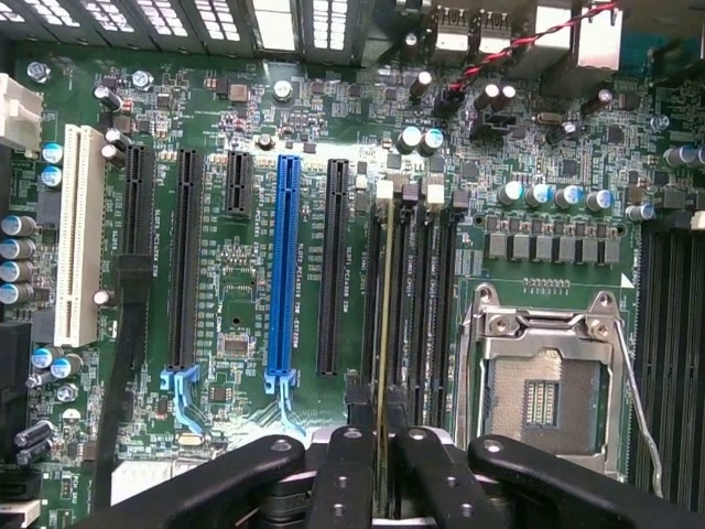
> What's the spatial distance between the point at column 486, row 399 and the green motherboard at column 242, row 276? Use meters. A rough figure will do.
about 0.12 m
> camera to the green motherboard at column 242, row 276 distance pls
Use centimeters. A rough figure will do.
about 19 cm
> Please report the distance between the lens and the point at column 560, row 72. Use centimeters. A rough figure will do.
about 18 cm
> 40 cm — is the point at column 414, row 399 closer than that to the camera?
yes
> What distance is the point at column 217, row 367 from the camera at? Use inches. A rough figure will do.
about 7 in
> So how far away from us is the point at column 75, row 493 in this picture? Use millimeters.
about 181 mm
